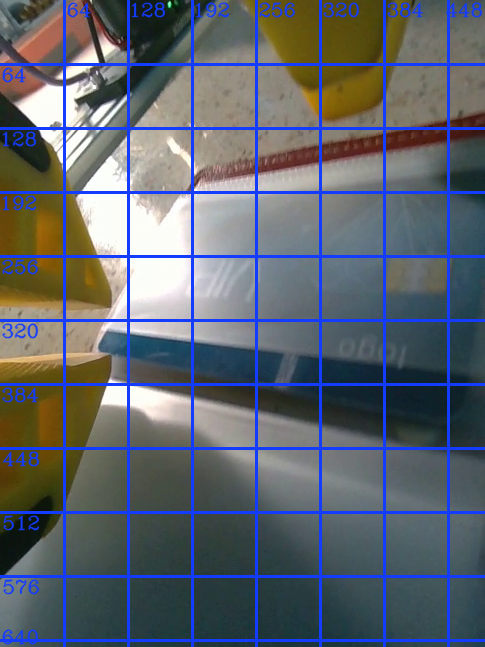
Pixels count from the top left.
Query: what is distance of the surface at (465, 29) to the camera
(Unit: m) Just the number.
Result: 0.132
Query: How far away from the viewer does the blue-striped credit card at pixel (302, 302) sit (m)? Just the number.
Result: 0.081
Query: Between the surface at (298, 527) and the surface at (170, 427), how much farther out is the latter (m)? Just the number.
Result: 0.024
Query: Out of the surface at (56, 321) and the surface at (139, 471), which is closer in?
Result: surface at (139, 471)
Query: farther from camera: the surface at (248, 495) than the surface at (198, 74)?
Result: no
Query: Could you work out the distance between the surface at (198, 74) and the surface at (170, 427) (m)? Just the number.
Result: 0.237
